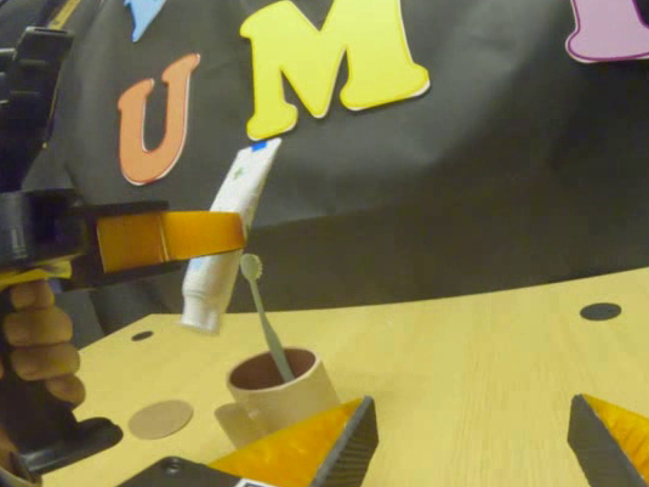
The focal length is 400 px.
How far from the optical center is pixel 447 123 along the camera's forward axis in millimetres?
528

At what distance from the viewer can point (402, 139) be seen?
0.567m

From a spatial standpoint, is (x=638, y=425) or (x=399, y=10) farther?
(x=399, y=10)

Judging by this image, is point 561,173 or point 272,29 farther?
point 272,29

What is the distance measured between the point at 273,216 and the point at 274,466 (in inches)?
24.22

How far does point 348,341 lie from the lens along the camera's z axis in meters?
0.538

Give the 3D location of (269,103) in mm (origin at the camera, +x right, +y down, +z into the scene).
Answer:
(-118, -281, 676)

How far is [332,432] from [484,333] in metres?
0.383

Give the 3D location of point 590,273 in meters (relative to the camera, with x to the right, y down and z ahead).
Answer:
(0.411, 0.058, 0.506)

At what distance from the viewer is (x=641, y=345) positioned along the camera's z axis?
0.283 metres

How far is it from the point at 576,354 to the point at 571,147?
0.335m

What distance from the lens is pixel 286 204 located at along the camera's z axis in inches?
26.89

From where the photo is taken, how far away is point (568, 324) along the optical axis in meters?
0.390

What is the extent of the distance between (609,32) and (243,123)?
0.645m

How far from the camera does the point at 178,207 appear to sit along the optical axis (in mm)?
794

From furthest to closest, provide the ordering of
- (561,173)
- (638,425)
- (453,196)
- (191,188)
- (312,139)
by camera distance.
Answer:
1. (191,188)
2. (312,139)
3. (453,196)
4. (561,173)
5. (638,425)

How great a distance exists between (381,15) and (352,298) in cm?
55.6

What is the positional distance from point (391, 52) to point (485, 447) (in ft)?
1.993

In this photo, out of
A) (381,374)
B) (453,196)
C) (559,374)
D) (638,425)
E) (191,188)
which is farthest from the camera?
(191,188)

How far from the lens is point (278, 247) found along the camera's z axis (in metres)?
0.713

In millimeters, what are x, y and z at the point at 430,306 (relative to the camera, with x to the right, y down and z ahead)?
(165, 115, 599)

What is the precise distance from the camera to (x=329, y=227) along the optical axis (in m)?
0.659

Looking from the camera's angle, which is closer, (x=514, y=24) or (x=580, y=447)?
(x=580, y=447)
